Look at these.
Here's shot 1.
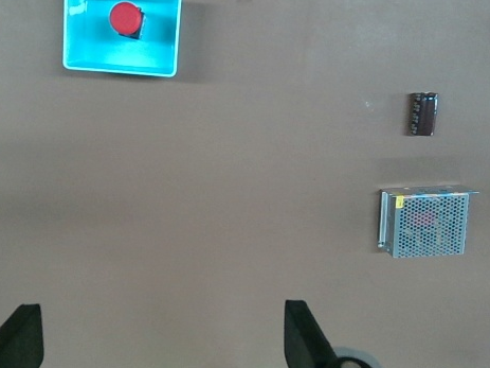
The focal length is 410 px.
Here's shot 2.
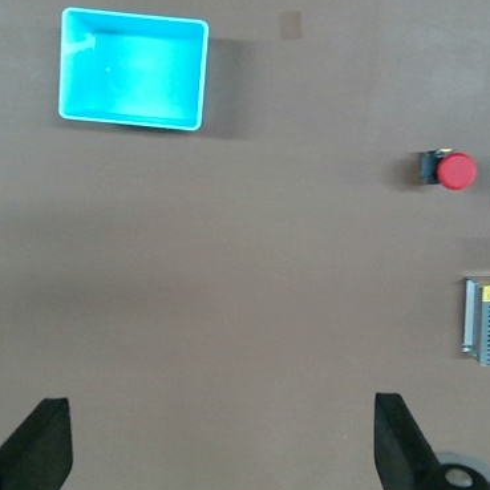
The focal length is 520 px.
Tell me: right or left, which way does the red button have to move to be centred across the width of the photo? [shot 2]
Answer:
left
